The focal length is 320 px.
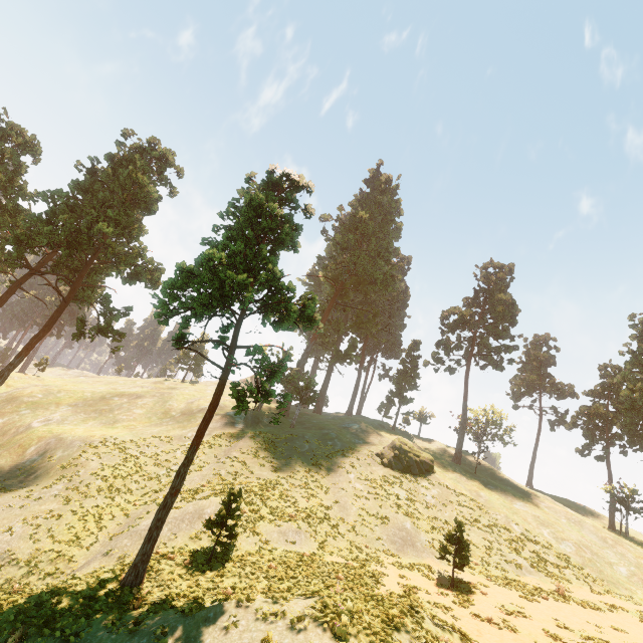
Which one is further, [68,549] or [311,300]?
[68,549]

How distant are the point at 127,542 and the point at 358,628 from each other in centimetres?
1491

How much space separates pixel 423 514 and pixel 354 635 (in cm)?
2084

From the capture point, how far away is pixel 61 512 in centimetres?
2186

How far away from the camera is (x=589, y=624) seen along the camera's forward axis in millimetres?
17625

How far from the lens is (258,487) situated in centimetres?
2573

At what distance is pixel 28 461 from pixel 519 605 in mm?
38671

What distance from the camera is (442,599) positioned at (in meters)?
16.8

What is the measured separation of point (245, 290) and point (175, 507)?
16.3 metres

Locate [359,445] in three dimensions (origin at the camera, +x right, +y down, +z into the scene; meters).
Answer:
(4.57, 15.06, 39.03)

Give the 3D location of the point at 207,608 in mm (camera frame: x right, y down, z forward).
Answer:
(-4240, 10664, 11953)

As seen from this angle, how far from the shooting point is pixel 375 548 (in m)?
22.9

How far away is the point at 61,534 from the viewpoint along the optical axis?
20281 millimetres

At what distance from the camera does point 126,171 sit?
1312 inches

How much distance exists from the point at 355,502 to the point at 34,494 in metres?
24.2

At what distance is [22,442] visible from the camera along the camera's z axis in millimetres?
30312

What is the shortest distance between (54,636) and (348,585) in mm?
11898

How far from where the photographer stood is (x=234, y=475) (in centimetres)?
2816

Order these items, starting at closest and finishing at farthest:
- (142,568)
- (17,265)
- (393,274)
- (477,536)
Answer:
(142,568)
(477,536)
(17,265)
(393,274)

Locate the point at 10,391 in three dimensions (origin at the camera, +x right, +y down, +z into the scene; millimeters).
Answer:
(-39322, 8830, 40656)

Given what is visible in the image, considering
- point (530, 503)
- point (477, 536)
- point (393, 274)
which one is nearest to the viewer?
point (477, 536)

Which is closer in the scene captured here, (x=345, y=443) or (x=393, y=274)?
(x=345, y=443)

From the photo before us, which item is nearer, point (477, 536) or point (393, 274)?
point (477, 536)
